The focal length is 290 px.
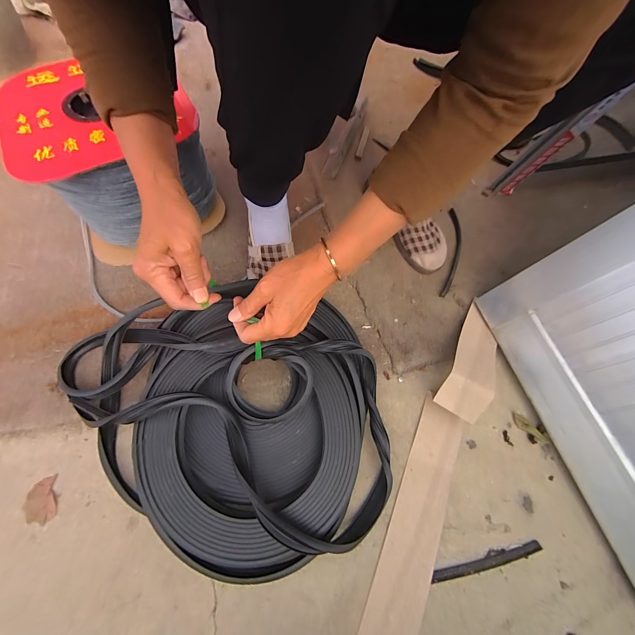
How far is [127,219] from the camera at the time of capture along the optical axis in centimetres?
48.5

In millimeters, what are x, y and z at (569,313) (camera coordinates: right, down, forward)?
(381, -6, 440)

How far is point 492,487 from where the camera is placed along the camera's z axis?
1.459ft

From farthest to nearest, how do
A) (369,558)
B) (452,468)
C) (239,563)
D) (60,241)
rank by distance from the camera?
(60,241)
(452,468)
(369,558)
(239,563)

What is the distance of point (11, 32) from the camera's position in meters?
0.766

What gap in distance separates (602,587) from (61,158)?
0.958 meters

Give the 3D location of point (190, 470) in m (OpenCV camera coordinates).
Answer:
(-0.179, 0.215, 0.408)

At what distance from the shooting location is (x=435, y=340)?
52.2 cm

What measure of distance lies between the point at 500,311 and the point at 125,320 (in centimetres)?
62.5

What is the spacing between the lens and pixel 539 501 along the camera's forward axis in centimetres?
43.4

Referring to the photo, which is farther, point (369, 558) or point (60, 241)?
point (60, 241)

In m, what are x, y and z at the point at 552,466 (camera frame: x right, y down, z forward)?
(0.369, 0.234, 0.456)

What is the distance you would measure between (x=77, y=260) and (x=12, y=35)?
2.483 feet

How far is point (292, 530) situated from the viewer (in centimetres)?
35.6

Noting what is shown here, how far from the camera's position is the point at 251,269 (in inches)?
20.76

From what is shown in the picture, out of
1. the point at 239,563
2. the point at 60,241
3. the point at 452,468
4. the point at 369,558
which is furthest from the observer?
the point at 60,241

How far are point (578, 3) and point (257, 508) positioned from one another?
1.740 ft

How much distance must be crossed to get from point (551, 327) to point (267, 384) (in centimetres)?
46.2

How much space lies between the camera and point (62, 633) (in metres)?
0.360

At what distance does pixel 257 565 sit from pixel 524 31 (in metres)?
0.574

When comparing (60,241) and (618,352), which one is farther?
(60,241)

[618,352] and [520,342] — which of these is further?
[520,342]

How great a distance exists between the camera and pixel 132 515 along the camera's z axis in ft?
1.333
